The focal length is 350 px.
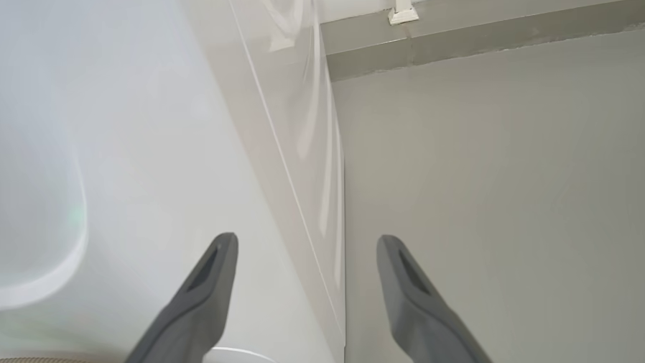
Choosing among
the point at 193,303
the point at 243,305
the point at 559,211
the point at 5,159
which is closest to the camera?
the point at 193,303

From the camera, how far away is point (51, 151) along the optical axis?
0.16m

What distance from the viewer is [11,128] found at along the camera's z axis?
157 mm

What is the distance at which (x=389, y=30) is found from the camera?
0.71m

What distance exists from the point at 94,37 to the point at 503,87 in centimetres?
65.9

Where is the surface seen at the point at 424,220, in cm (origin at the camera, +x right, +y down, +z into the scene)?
(13.5, 5.1, 47.5)

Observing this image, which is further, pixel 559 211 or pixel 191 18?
pixel 559 211

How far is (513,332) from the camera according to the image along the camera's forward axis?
1.176ft

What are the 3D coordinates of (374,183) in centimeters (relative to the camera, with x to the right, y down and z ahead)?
(7.9, 0.4, 53.9)

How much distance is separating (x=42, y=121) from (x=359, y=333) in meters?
0.35

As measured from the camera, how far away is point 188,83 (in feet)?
0.39

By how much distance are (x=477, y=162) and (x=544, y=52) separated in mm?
324

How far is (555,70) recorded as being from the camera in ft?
2.07

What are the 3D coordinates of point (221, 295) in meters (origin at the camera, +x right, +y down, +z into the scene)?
(-0.025, 0.029, 0.086)

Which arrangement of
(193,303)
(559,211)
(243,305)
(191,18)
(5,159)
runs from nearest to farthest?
(193,303) → (191,18) → (5,159) → (243,305) → (559,211)

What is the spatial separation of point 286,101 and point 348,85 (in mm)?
562

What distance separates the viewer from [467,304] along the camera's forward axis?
0.39m

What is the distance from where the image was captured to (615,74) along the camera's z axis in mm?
591

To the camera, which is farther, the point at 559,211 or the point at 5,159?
the point at 559,211

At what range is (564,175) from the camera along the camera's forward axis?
1.565 feet

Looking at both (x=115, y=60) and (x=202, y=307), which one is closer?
(x=202, y=307)

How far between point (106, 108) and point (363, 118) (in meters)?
0.56

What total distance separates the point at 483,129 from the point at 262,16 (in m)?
0.48
